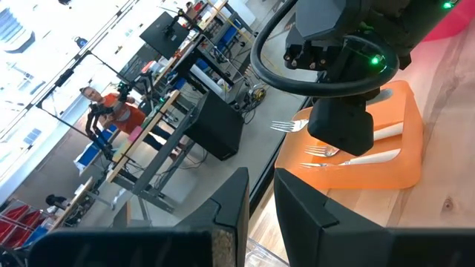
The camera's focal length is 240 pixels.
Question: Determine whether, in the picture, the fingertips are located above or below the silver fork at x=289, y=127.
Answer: below

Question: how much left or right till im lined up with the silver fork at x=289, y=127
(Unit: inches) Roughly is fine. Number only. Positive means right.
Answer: 3

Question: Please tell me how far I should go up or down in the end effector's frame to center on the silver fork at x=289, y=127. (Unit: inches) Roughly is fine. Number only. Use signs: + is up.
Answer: -3

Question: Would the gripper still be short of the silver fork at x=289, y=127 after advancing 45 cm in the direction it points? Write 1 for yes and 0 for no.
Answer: 0

